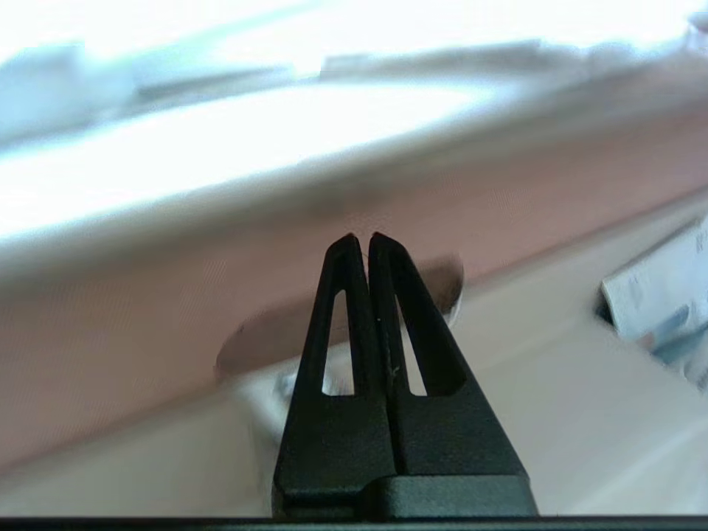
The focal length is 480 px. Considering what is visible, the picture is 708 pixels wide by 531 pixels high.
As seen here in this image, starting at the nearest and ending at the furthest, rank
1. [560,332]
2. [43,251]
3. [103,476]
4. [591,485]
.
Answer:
[43,251], [103,476], [591,485], [560,332]

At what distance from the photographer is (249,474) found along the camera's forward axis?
1.082ft

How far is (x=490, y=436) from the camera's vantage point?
77 mm

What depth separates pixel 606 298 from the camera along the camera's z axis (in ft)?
1.375

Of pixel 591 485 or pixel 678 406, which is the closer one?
pixel 591 485

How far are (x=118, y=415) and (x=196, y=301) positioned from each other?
84mm

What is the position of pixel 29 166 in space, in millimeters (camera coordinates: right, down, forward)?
(-132, -41, 185)

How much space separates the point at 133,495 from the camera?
0.945 feet

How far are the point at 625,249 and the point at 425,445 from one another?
0.393 meters

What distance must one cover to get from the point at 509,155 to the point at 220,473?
292 mm

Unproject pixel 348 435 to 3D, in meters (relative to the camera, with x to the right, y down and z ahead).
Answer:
(-0.001, 0.027, 0.076)

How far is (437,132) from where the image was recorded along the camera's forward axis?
0.947ft

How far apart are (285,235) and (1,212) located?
0.444 ft

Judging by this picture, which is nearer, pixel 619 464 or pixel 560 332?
pixel 619 464

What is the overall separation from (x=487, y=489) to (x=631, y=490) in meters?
0.346

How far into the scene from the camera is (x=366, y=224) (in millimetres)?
298

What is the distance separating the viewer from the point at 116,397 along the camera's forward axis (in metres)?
0.260

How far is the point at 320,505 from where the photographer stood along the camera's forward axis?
69 millimetres

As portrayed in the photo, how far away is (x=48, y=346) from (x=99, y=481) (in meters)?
0.099

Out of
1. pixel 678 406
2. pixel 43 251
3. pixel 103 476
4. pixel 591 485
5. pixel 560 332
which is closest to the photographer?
pixel 43 251

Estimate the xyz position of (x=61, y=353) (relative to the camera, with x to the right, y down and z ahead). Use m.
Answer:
(-0.148, 0.044, 0.230)

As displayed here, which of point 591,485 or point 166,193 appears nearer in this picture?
point 166,193

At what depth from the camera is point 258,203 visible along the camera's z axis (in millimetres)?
251
